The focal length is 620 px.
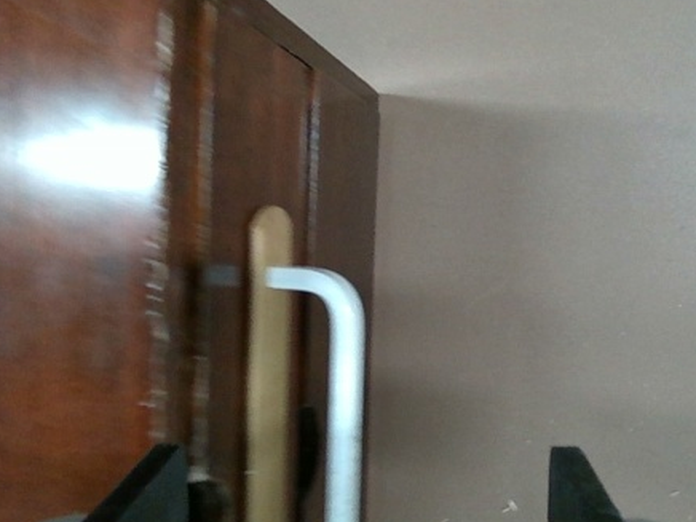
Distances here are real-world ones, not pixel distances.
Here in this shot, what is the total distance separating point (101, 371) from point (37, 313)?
0.080 ft

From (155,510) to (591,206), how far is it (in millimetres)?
267

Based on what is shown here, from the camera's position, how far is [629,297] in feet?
1.055

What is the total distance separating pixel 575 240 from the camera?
32.9 cm

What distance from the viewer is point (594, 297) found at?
0.327 meters

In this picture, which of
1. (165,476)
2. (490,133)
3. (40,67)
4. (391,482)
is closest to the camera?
(165,476)

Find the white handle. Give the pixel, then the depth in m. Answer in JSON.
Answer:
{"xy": [342, 447], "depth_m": 0.205}

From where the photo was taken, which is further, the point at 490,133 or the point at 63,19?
the point at 490,133

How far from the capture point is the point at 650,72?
312 mm

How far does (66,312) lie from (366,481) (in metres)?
0.249

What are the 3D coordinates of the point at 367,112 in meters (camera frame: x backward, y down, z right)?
(-0.331, -0.080, 0.011)

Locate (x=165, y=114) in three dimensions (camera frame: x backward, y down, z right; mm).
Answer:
(-159, -37, -46)

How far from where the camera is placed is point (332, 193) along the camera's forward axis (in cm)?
28.0

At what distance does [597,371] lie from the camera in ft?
1.079

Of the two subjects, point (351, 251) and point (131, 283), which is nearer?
point (131, 283)

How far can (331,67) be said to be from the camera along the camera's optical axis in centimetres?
27.1

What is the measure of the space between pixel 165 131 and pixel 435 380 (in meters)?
0.241

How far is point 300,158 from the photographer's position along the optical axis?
241 millimetres
